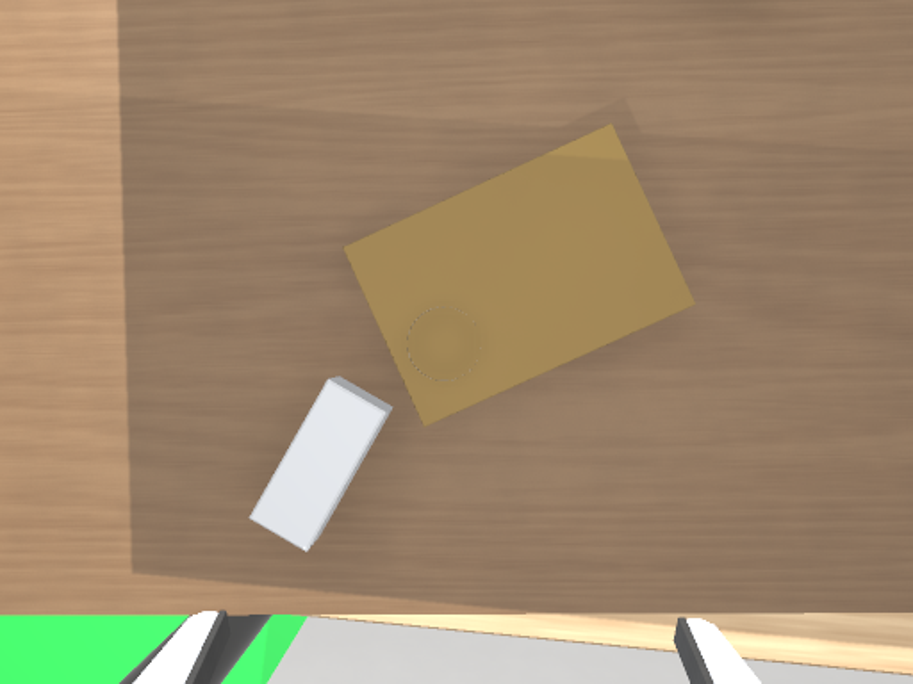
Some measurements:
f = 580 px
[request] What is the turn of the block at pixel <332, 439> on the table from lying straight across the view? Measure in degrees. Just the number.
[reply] 60
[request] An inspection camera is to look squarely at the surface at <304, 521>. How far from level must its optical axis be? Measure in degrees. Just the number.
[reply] 90
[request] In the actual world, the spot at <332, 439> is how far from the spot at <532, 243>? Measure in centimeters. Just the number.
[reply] 13.1
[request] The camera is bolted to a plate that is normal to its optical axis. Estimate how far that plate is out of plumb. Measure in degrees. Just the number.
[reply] 88
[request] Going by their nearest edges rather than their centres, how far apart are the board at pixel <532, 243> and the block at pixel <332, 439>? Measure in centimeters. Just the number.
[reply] 1.1
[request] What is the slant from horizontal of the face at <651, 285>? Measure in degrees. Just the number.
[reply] 0
